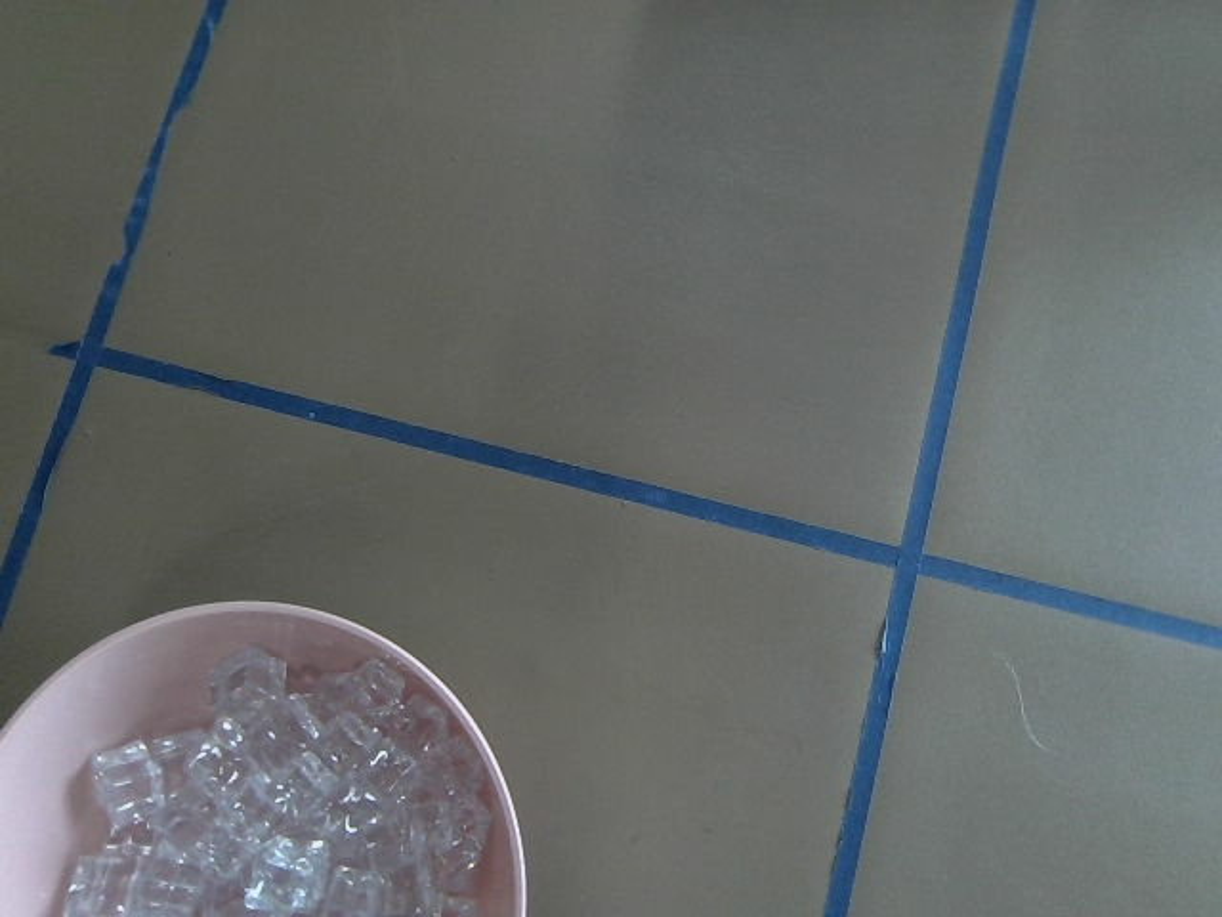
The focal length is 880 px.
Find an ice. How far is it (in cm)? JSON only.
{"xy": [125, 772], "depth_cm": 35.3}
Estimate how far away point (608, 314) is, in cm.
42.7
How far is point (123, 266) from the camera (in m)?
0.431
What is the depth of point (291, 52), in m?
0.447
